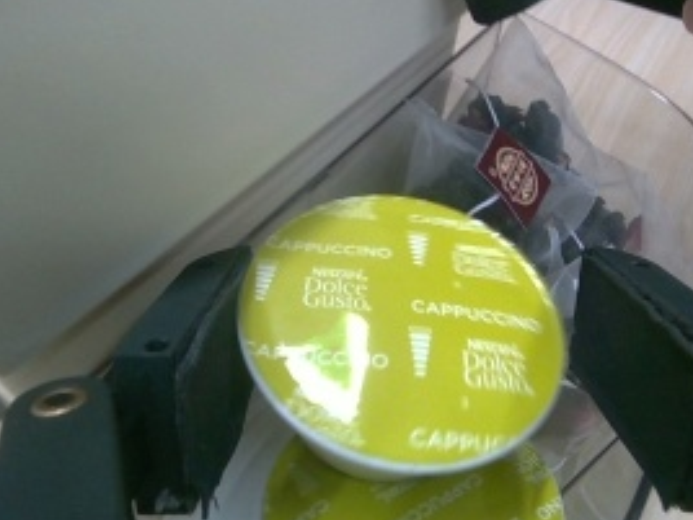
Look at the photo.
### does the spot at pixel x=11, y=9 sit further than 0.03m away from the lens
Answer in JSON.
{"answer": true}

### How far are the spot at pixel x=76, y=9 and the spot at pixel x=73, y=226 from each other in metres? Answer in JSON.
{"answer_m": 0.028}

### If I drew a straight line from the spot at pixel x=179, y=355 to the spot at pixel x=164, y=438, how long would it be in metres? Answer in JSON.
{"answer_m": 0.009}

### does the spot at pixel x=89, y=397 exceed 0.1m in distance from the camera
Answer in JSON.
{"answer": false}

### Which one is less deep in the scene, the spot at pixel x=202, y=138 or the spot at pixel x=164, y=438? Answer in JSON.
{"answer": "spot at pixel x=164, y=438"}

